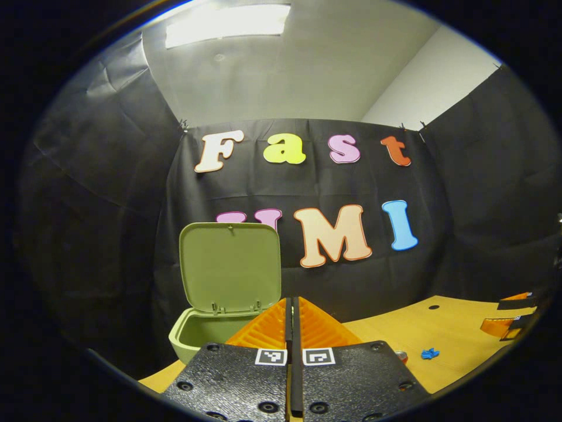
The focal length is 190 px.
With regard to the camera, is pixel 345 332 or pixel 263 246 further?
pixel 263 246

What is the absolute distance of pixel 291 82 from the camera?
57.86 inches

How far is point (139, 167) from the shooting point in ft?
1.98

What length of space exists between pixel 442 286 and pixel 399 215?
0.54 metres

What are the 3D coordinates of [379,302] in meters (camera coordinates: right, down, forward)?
(0.448, 0.484, 0.668)

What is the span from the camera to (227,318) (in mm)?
294

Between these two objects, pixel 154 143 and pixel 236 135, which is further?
pixel 236 135

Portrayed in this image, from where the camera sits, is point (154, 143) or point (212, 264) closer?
point (212, 264)

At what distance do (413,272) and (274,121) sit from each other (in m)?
1.24

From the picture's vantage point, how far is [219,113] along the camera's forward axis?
6.117 feet

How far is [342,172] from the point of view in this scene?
34.55 inches

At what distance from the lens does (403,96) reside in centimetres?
103.1

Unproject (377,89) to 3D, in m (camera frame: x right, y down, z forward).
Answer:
(1.017, -1.520, 1.389)

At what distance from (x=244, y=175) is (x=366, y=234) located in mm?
660

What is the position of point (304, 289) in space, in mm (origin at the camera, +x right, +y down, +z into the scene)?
(94, 374, 705)

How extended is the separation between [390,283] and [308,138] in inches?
37.90

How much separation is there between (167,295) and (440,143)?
1.74 metres

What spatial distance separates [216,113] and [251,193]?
173.2 centimetres

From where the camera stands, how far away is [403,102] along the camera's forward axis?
104.8 centimetres

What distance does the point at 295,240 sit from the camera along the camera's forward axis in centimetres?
77.0

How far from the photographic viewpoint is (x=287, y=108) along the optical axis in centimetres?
187.3

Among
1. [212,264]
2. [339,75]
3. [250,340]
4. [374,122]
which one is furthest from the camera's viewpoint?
[374,122]

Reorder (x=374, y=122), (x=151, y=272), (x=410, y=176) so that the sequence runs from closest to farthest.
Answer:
(x=151, y=272)
(x=410, y=176)
(x=374, y=122)
